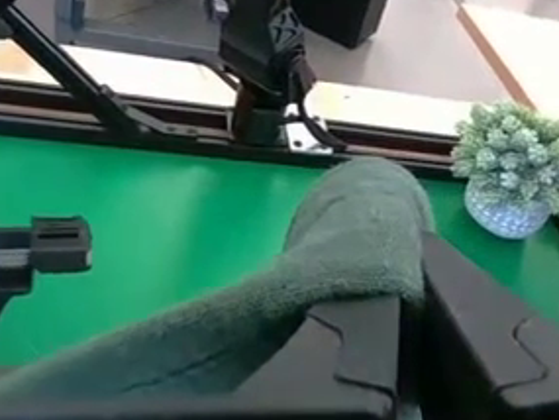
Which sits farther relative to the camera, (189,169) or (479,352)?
(189,169)

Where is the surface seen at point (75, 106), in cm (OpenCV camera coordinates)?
(-21.2, -10.9, 67.8)

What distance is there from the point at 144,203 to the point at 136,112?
105 mm

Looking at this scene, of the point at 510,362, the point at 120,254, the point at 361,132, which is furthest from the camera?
the point at 361,132

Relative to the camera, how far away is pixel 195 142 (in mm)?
683

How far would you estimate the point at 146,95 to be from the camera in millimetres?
726

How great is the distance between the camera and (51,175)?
62.1 centimetres

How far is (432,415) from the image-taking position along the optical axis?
86mm

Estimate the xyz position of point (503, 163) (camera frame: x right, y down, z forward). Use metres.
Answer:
(0.227, -0.047, 0.626)

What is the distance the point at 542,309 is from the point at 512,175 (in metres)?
0.137

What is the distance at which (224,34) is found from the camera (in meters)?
0.628

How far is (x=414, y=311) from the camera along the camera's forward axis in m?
0.085

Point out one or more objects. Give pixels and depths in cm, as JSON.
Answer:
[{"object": "green garment", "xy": [365, 240], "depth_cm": 9.3}]

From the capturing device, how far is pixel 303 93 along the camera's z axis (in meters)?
0.666

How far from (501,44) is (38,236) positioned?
903 mm

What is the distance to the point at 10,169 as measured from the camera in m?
0.617

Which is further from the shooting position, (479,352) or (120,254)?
(120,254)

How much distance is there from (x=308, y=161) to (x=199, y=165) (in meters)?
0.123
